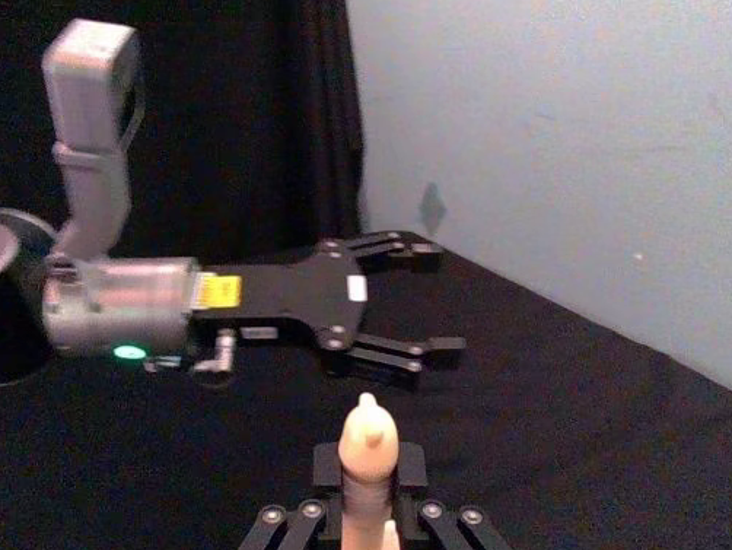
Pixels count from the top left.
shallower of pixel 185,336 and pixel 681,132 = pixel 185,336
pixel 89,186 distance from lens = 25.1 centimeters
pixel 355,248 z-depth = 35.5 centimeters
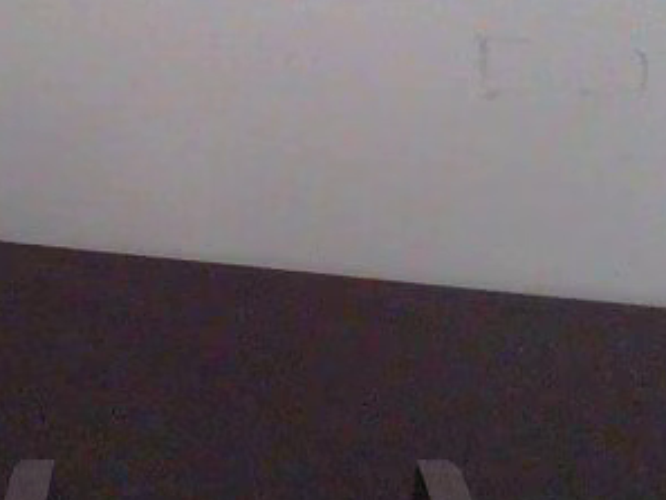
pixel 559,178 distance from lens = 39.9 centimeters
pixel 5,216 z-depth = 43.2 centimeters
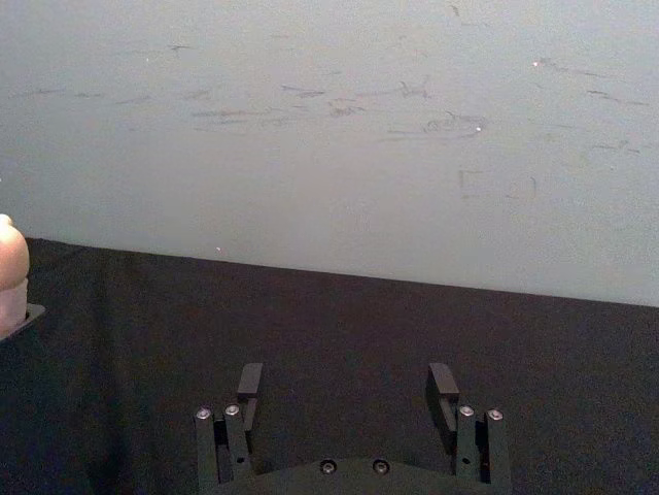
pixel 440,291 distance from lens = 39.2 centimeters
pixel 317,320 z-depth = 35.3 centimeters
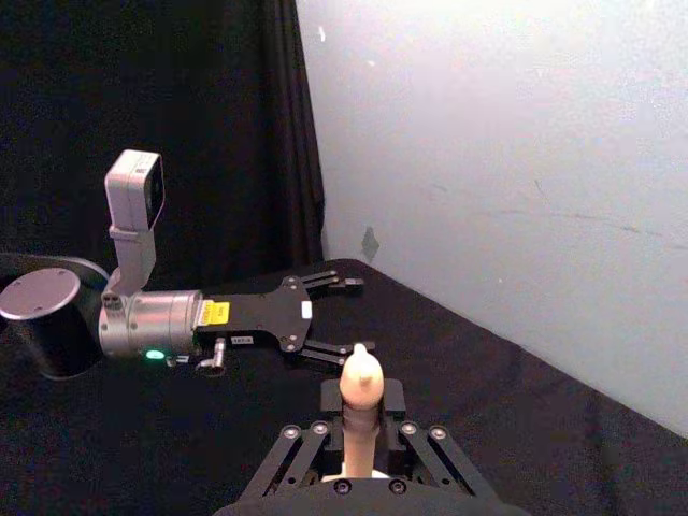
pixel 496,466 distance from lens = 35.7 centimeters
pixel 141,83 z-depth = 81.2 centimeters
